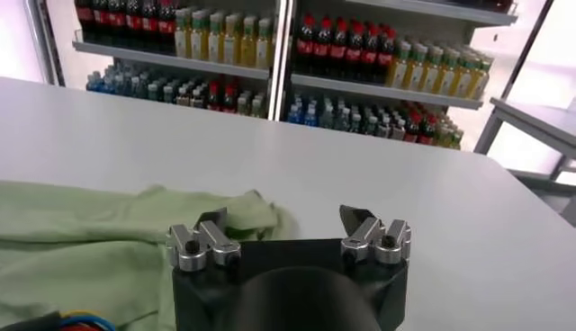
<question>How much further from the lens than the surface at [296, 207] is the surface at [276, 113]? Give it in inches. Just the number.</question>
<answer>37.4</answer>
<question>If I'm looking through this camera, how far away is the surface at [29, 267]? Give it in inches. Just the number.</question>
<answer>10.0</answer>
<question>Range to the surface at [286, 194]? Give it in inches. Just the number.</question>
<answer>15.9</answer>
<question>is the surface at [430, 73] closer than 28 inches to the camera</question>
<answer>No</answer>
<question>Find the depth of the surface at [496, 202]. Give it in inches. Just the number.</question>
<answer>18.3</answer>
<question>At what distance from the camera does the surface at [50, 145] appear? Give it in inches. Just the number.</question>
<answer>16.7</answer>
